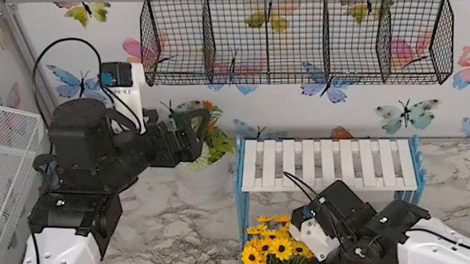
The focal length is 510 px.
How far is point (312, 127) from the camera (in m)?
1.251
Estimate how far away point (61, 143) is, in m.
0.555
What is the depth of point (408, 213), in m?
0.628
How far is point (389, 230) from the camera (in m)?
0.614
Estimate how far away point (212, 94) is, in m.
1.172
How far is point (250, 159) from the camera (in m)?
0.823
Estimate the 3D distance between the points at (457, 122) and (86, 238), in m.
0.963
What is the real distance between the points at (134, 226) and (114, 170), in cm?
48.4
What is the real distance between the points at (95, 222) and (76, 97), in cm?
72.3
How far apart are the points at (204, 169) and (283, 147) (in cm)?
23.3
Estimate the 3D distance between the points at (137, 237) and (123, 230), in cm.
3.9
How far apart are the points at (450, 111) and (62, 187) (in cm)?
90.4
